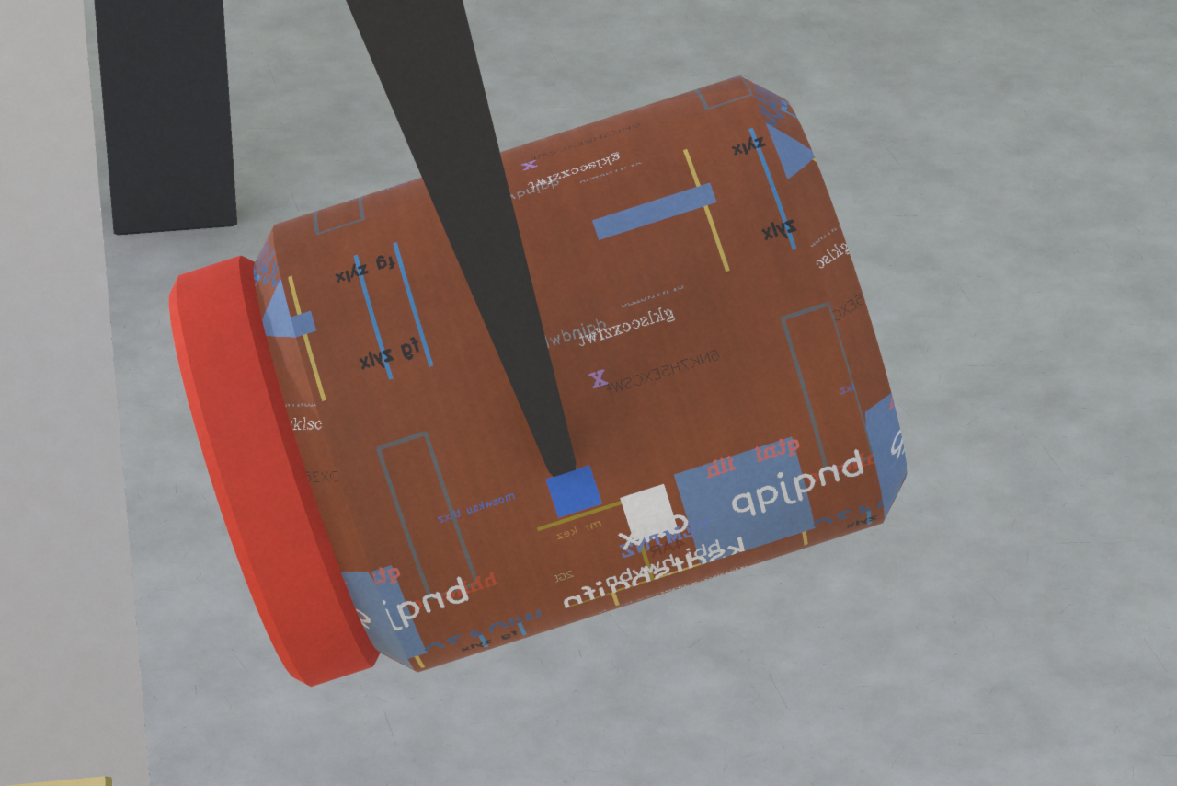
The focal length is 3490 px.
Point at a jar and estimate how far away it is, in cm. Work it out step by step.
Pixel: (654, 364)
Opposite edges: (214, 490), (859, 283)
Size in pixels = √((859 − 214)² + (490 − 283)²) = 677 px
True size ≈ 10.8 cm
Depth = focal length × true size / size in pixels = 3490 × 10.8 / 677 = 55.7 cm
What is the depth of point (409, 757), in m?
2.589
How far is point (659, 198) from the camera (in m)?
0.561
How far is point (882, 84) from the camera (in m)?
3.610
